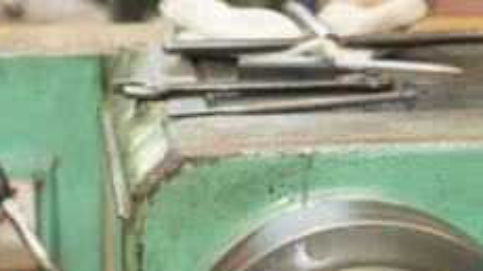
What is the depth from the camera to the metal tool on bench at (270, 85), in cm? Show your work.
Edges: (113, 92), (394, 80)
True size parallel to the image plane ≈ 18.4 cm
Size in the image = √((394 - 113)² + (92 - 80)²) = 281 px
Focal length ≈ 3210 px
Distance = focal length × true size / size in the image = 3210 × 18.4 / 281 = 210.2 cm
